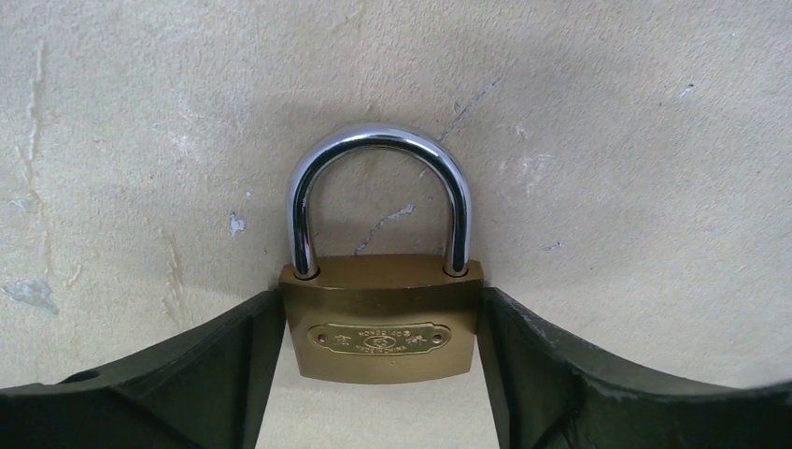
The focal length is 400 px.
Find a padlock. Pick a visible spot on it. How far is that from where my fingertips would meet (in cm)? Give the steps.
Where the fingertips would meet: at (380, 296), depth ≈ 14.8 cm
Padlock: at (383, 308), depth ≈ 13.4 cm
Ahead = object depth - fingertip depth = 13.4 - 14.8 = -1.4 cm
Right of the fingertips ≈ 0.2 cm
Down from the fingertips ≈ 0.2 cm
Distance = √(ahead² + right² + down²) = √((-1.4)² + 0.2² + 0.2²) = 1.4 cm
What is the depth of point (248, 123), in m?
0.112
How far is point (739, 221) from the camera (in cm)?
13.7
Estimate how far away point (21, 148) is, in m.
0.113
